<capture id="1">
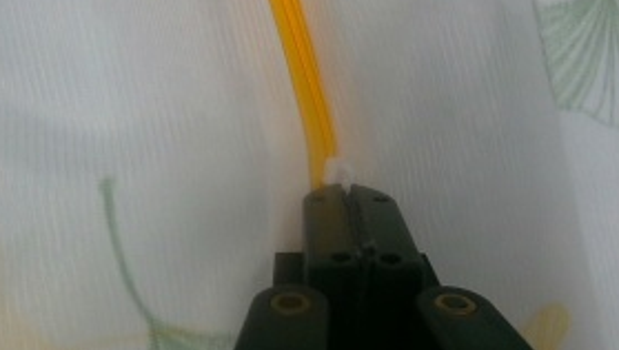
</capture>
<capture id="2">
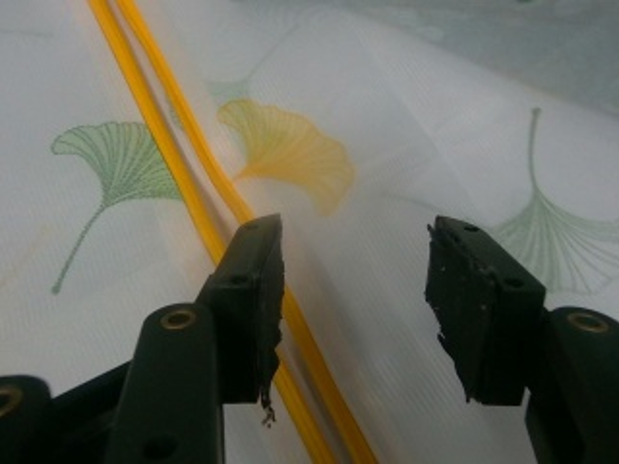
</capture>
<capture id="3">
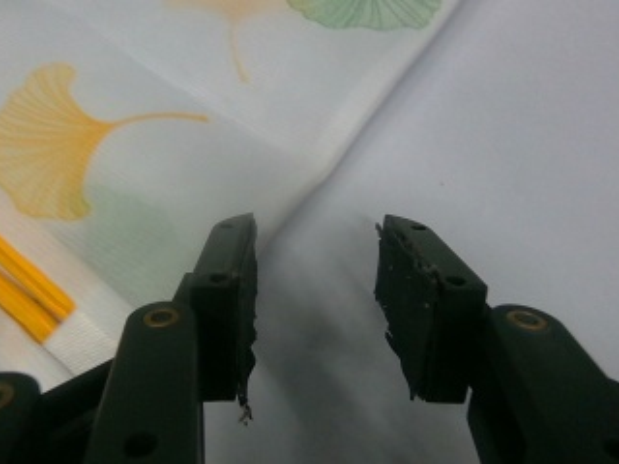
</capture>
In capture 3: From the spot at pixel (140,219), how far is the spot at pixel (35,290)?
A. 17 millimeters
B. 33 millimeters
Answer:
B
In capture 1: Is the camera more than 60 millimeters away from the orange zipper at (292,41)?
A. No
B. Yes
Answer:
B
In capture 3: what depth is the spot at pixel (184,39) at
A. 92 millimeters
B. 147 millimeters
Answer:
B
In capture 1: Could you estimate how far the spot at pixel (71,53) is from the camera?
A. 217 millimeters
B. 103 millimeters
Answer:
B
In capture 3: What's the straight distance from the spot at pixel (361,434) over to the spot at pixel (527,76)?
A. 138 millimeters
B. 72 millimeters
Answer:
A
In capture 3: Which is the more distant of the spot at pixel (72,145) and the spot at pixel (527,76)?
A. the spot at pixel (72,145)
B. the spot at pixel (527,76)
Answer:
B
